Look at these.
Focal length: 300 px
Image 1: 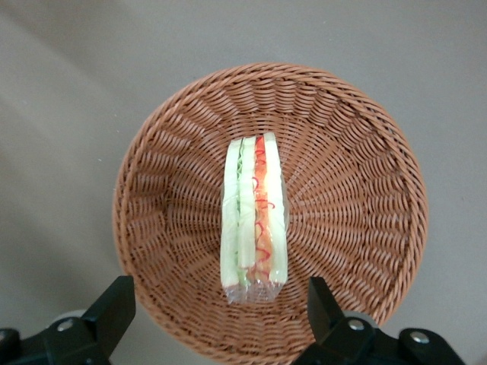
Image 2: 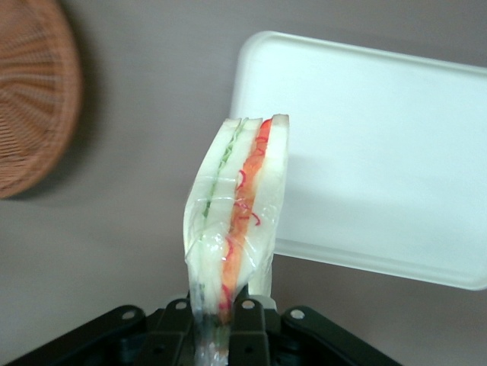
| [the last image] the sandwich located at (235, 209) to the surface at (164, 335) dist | 6.1 centimeters |
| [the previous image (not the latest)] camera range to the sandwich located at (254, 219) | 22.8 centimeters |
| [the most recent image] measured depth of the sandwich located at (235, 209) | 13.6 centimeters |
